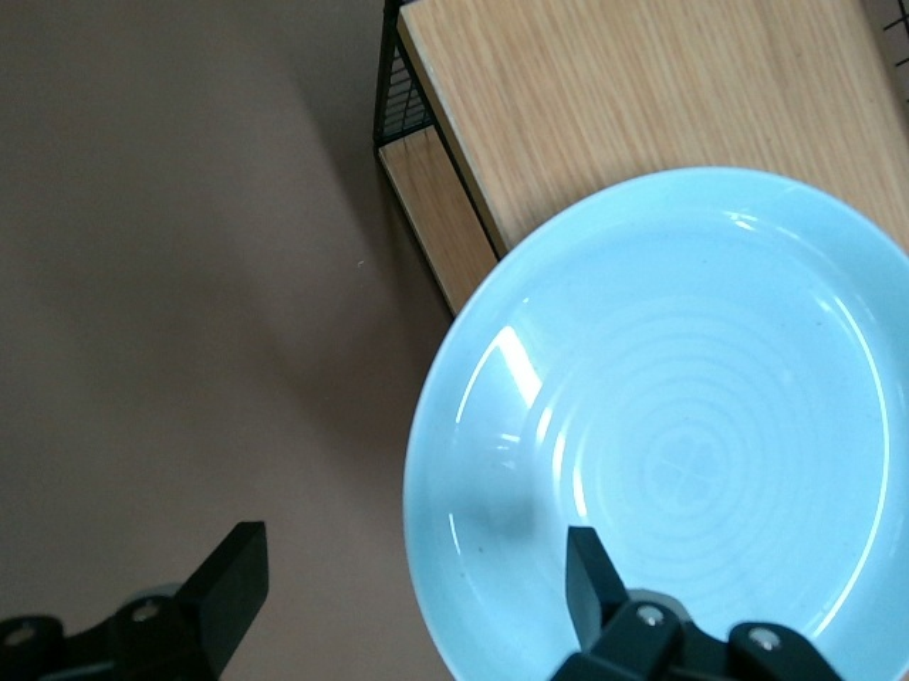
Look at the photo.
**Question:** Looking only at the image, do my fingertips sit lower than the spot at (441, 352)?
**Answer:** yes

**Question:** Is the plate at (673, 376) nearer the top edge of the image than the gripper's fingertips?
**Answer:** yes

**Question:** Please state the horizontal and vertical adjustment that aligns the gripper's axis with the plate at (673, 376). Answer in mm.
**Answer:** right by 76 millimeters, up by 49 millimeters

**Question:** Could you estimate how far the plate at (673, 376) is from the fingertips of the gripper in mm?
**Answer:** 90 millimeters

